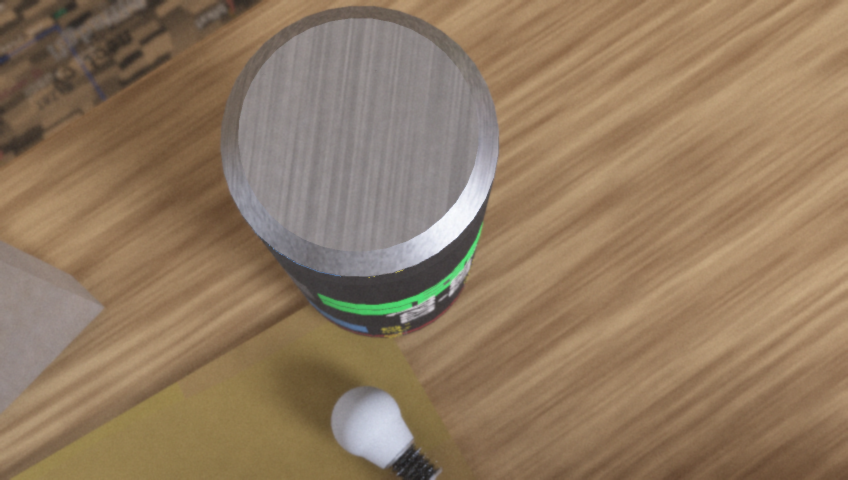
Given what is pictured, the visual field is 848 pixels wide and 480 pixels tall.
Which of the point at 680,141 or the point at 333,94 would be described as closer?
the point at 333,94

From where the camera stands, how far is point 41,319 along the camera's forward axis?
12.56 inches

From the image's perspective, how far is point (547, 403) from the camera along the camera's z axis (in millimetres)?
354

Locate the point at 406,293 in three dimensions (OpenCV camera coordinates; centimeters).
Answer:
(-0.4, 1.2, 26.2)

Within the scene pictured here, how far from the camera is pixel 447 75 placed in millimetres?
229

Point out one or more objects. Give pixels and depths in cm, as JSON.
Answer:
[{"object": "can", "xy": [364, 164], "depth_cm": 22.6}]

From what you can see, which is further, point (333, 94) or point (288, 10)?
point (288, 10)

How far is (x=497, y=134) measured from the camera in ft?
0.76

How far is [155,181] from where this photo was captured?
14.40 inches

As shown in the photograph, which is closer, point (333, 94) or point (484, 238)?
point (333, 94)

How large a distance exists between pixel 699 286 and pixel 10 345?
19.4 cm

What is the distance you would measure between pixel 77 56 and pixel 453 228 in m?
1.03

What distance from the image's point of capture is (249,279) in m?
0.36

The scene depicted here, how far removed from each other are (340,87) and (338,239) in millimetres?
29

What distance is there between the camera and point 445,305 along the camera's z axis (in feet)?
1.08

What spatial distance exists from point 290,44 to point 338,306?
0.07 meters

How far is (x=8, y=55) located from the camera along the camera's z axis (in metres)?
1.18

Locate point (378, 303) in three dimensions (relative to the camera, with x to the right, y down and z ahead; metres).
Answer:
(-0.010, 0.014, 0.268)
